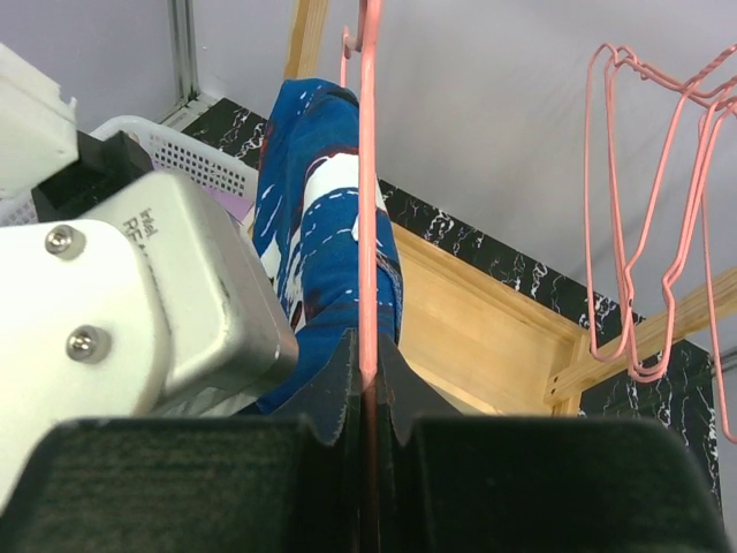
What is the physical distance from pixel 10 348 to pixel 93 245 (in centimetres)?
2.0

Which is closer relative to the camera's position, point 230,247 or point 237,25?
point 230,247

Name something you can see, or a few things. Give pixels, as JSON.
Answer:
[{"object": "pink wire hanger", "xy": [369, 174]}, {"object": "blue trousers", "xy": [328, 230]}]

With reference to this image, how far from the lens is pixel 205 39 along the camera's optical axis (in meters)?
0.828

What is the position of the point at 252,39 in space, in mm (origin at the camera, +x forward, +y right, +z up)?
(790, -213, 427)

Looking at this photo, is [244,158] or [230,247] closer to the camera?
[230,247]

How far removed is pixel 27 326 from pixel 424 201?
86.4 cm

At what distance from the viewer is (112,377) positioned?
0.225 feet

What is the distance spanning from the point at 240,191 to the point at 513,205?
0.478m

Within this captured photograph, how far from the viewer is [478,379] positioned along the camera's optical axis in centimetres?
70.7

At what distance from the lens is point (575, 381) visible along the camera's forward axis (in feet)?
2.167

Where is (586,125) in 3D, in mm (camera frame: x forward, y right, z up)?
(645, 308, 225)

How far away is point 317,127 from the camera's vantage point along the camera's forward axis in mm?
276

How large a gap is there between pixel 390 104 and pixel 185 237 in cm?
76.1

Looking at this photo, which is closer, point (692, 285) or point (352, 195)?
point (352, 195)

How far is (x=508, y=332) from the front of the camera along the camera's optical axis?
0.773 metres

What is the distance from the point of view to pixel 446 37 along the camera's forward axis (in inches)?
25.75

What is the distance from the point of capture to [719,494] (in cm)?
71.5
